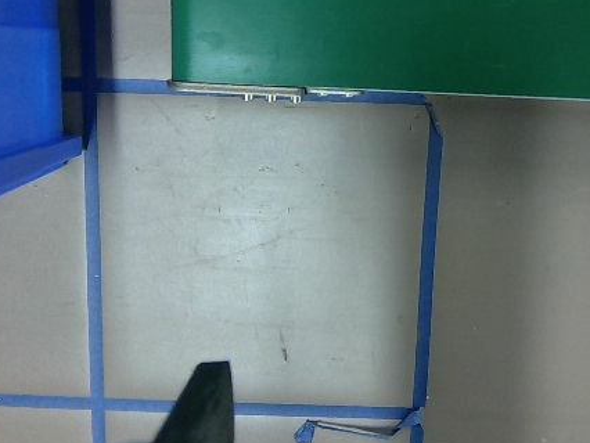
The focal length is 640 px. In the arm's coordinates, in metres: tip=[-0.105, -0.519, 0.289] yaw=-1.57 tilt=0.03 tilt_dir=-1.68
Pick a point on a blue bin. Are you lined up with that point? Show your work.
Blue bin: at (0, 130)
Spot straight below the gripper: (394, 176)
Gap right in the image ≈ -0.224 m
Gap up in the image ≈ 0.046 m
Image right, in the arm's axes = (cos(yaw), sin(yaw)) = (cos(-1.57), sin(-1.57)) = (0.001, -1.000)
Image up, in the arm's axes = (-sin(yaw), cos(yaw)) = (1.000, 0.001)
Move = gap right × image right + gap up × image up = -0.224 × (0.001, -1.000) + 0.046 × (1.000, 0.001) = (0.046, 0.224) m
Goal = tip + move = (-0.105, -0.519) + (0.046, 0.224) = (-0.059, -0.295) m
Distance to move = √(0.046² + 0.224²) = 0.229 m
Lined up (within 0.02 m)? 0.229 ≥ 0.02, so no
